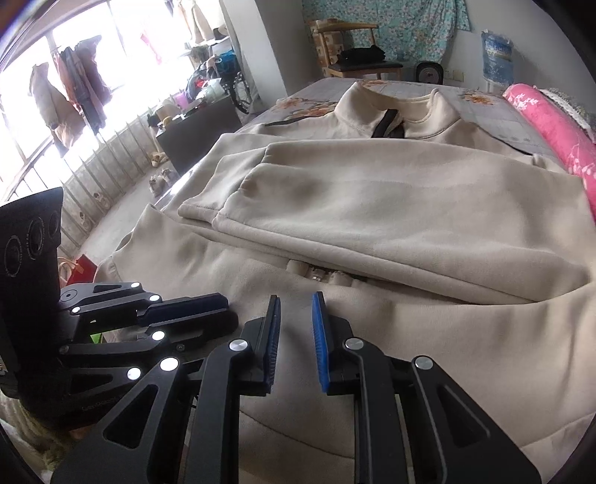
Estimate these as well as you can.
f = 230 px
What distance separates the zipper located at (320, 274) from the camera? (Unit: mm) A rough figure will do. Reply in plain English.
Roughly 145 millimetres.
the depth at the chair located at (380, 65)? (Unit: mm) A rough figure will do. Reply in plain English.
Looks like 944 millimetres.
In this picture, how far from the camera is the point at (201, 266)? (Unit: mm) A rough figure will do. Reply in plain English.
Its depth is about 174 millimetres.
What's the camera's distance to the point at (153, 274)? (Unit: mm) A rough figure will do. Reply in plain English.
It's 186 millimetres away.
